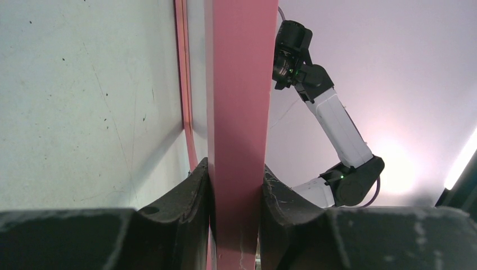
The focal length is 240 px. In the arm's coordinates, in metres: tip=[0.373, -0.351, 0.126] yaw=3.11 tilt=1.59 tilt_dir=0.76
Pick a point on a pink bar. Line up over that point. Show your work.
Pink bar: at (241, 21)
Going straight down, the gripper lands at: (49, 166)
Offset right in the image ≈ 0.073 m
Offset up in the image ≈ -0.058 m, after correcting for the viewing angle (in raw pixels, the point is above the landing spot)
Image right, in the arm's axes = (cos(yaw), sin(yaw)) = (cos(3.11), sin(3.11)) = (-1.000, 0.032)
Image up, in the arm's axes = (-sin(yaw), cos(yaw)) = (-0.032, -1.000)
Move = offset right * image right + offset up * image up = 0.073 * (-1.000, 0.032) + (-0.058) * (-0.032, -1.000) = (-0.071, 0.060) m
Goal = tip + move = (0.373, -0.351) + (-0.071, 0.060) = (0.302, -0.291) m
Distance to move = sqrt((-0.071)^2 + 0.060^2) = 0.093 m
Lined up before the move (within 0.02 m)? 0.093 >= 0.02, so no
